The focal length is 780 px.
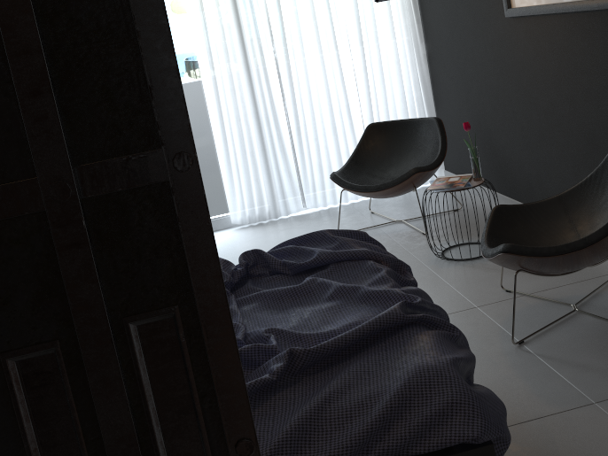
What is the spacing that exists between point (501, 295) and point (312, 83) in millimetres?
2812

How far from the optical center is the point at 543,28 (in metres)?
4.37

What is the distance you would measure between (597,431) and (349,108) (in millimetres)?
3952

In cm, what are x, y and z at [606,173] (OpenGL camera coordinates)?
(146, 27, -380)

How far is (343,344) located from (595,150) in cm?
236

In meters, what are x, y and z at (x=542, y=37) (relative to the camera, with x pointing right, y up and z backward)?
(1.36, 1.08, -4.41)

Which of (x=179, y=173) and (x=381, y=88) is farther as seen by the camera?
(x=381, y=88)

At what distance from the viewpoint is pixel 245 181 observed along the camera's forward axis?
20.8 feet

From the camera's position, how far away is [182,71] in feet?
20.2

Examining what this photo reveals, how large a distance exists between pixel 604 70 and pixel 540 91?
2.39ft

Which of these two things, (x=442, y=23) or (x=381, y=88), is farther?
(x=381, y=88)

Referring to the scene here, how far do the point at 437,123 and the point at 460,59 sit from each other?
53 centimetres

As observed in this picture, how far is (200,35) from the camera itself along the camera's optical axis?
6028mm

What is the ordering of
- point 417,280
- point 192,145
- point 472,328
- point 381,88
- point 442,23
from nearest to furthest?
point 192,145 < point 472,328 < point 417,280 < point 442,23 < point 381,88

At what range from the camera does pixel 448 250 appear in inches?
193

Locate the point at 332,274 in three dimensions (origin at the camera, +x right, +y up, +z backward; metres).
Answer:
(0.11, -0.18, -3.11)

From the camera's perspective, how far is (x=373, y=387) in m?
2.30

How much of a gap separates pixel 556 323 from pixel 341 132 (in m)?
3.11

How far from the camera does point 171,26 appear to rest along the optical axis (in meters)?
6.05

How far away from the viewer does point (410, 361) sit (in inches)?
92.5

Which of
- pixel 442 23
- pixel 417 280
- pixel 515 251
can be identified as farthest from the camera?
pixel 442 23

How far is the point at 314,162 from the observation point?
21.1 feet
